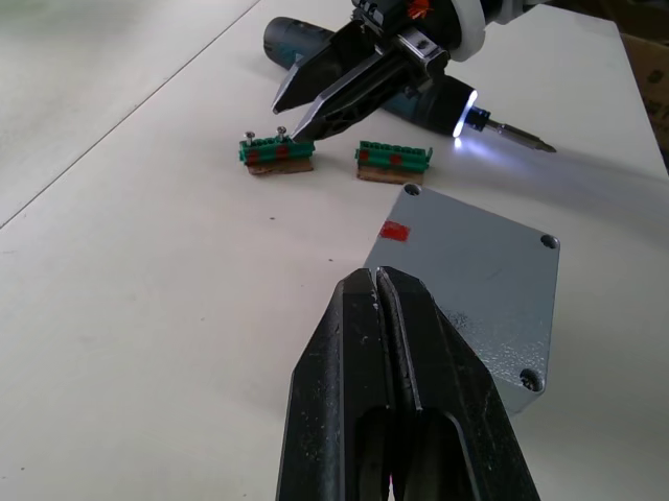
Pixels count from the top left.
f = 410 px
I'd like the distance from the camera to the spot at pixel (83, 170). 249 millimetres
Can you tell how far the spot at pixel (408, 134) is from the camera? 309 millimetres
Need to know if the spot at pixel (90, 435) is further from the camera than the spot at pixel (643, 169). no
depth from camera for the spot at pixel (418, 108) 299 millimetres
Distance between the spot at pixel (83, 170) and the spot at pixel (408, 134) please 221 millimetres
